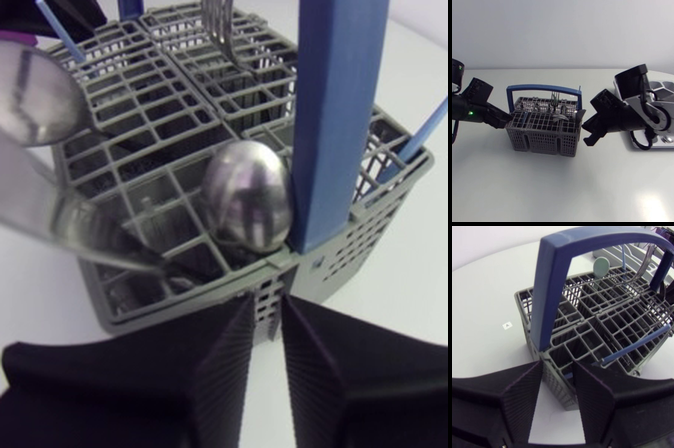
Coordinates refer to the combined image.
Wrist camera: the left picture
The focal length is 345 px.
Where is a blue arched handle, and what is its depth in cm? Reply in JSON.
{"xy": [341, 93], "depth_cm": 7.5}
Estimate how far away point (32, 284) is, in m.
0.210
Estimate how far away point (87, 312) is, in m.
0.205
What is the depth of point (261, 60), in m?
0.186
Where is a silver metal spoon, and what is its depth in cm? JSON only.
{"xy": [249, 197], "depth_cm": 9.7}
